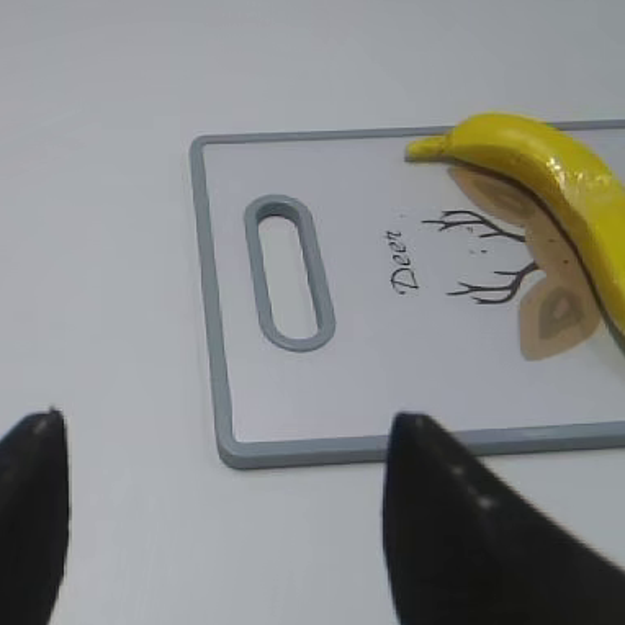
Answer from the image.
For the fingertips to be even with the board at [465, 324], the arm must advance 0.285 m.
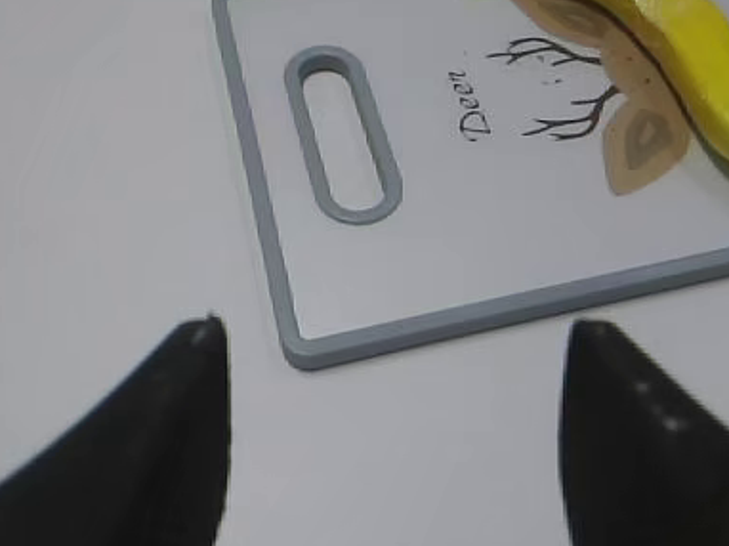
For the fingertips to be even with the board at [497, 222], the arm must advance 0.275 m.
